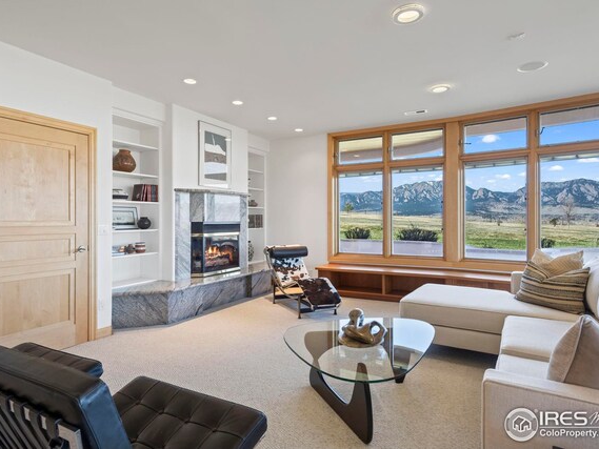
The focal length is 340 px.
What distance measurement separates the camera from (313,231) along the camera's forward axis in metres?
6.32

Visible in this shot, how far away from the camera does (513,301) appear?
3146mm

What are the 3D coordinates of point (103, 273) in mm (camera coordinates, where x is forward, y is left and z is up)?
(3739, 2136, -540)

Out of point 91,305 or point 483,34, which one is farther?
point 91,305

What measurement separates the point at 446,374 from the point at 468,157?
3.57m

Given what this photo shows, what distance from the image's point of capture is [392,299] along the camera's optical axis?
5249mm

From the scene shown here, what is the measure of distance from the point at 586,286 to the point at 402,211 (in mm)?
3081

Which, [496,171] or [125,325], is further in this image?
[496,171]

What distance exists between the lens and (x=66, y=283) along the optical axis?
3.42 meters

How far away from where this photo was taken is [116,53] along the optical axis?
10.3 feet

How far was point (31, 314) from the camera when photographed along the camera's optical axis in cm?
315

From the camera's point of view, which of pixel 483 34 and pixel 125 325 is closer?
pixel 483 34

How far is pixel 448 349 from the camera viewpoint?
3.33 meters

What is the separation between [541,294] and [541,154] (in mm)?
2646

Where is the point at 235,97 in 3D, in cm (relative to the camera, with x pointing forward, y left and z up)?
(431, 81, 160)

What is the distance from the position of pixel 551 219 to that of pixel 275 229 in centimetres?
439

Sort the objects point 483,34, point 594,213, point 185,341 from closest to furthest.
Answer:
point 483,34
point 185,341
point 594,213

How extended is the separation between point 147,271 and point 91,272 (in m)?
1.12

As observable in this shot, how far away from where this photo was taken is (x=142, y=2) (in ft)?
7.91

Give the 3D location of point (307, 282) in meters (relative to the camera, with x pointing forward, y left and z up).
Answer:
(4.80, -0.12, -0.81)

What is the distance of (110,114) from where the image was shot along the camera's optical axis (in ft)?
12.6

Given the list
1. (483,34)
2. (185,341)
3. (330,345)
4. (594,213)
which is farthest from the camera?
(594,213)

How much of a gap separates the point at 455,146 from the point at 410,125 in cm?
77
